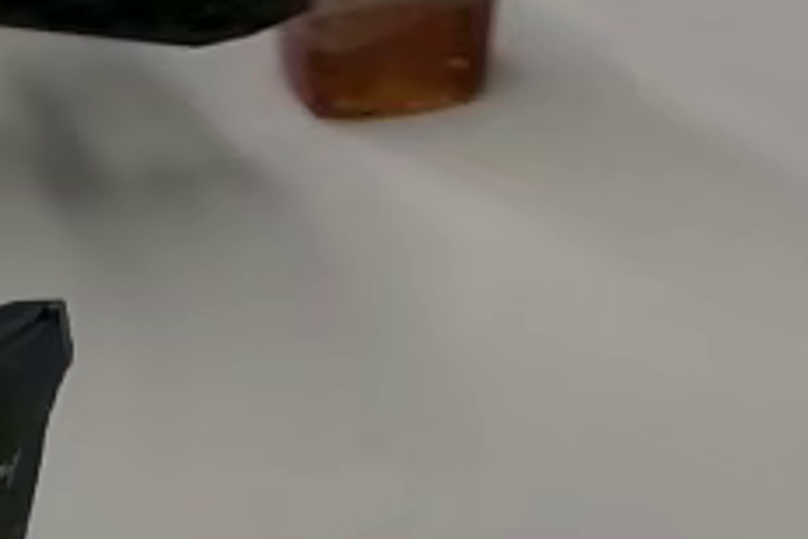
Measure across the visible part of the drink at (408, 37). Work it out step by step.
Actual size ≈ 5.6 cm
Opposite edges: (289, 62), (491, 21)
Size in pixels = √((491 − 289)² + (62 − 21)²) = 206 px
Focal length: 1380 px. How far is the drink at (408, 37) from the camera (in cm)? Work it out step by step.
Distance from the camera = focal length × actual size ÷ size in pixels = 1380 × 5.6 ÷ 206 = 37.5 cm
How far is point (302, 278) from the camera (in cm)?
32.7
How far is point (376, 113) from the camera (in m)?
0.385
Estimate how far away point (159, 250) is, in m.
0.331
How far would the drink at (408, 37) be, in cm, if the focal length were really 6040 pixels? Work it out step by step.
Distance from the camera = focal length × actual size ÷ size in pixels = 6040 × 5.6 ÷ 206 = 164.2 cm
